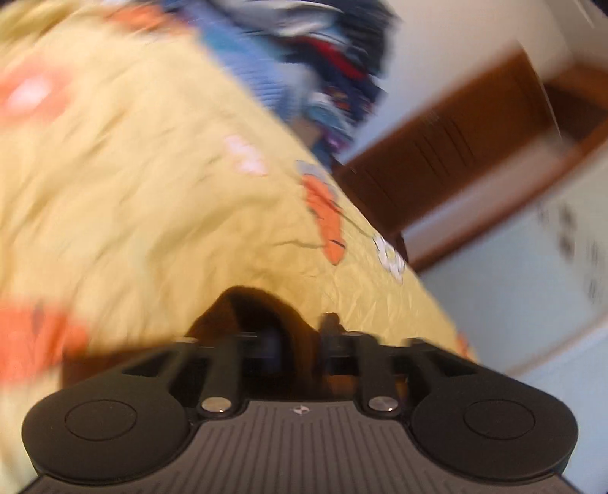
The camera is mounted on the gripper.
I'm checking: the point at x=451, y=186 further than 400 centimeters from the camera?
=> No.
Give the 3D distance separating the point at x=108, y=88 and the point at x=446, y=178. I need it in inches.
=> 104.0
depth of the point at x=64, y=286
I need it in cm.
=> 12.0
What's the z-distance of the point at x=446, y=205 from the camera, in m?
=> 2.439
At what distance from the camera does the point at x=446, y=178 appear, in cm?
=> 229.6
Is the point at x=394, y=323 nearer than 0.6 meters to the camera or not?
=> Yes.
